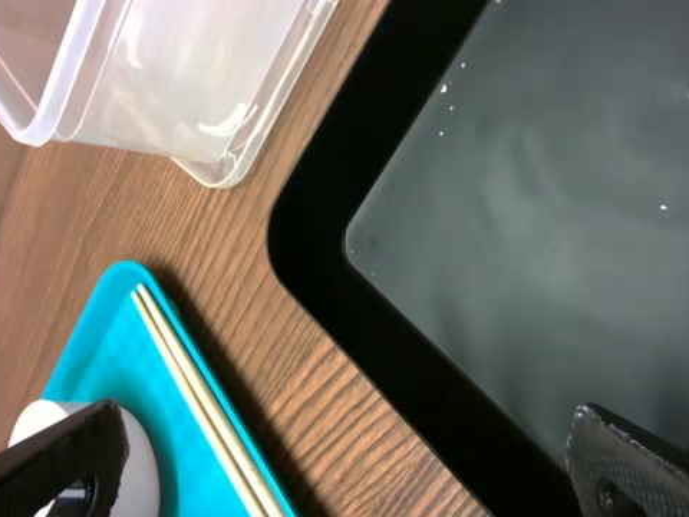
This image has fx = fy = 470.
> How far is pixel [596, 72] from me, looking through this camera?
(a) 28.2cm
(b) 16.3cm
(b) 16.3cm
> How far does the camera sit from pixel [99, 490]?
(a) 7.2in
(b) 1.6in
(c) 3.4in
(c) 3.4in
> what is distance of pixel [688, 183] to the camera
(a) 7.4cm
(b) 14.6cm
(b) 14.6cm
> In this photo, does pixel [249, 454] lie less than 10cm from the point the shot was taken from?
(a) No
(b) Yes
(a) No
